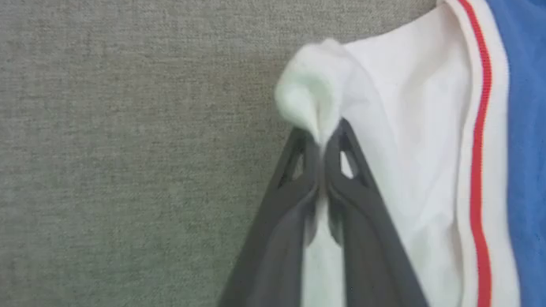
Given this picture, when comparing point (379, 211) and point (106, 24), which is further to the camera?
point (106, 24)

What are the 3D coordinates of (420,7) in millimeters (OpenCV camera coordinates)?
(60, -60, 146)

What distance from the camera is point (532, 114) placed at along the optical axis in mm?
140

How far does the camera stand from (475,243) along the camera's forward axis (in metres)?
0.135

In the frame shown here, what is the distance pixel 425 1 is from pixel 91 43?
127 mm

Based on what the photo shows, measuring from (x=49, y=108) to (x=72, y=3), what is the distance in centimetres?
3.6

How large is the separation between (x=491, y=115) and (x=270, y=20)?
0.092 meters

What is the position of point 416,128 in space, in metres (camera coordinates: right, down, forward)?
(0.053, -0.009, 0.137)

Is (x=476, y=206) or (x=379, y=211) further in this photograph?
(x=476, y=206)

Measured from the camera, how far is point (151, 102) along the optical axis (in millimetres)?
133

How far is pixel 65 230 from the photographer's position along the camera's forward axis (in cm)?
13.0

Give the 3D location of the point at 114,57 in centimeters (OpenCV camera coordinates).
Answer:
(-5.3, -3.3, 13.1)

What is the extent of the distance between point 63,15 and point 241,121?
0.069 metres

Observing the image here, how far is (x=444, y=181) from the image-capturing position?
0.456ft

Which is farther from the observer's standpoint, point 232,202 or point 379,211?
point 232,202

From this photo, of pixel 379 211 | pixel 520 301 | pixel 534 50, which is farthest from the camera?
pixel 534 50

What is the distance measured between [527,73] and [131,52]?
149 mm

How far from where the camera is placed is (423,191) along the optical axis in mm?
137

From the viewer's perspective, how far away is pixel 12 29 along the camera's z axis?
128mm

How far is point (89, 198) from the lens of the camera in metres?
0.130

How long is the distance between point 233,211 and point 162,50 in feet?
0.198

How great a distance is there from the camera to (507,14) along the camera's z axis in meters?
0.142

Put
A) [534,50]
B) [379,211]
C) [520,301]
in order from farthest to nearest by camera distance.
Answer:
[534,50], [520,301], [379,211]
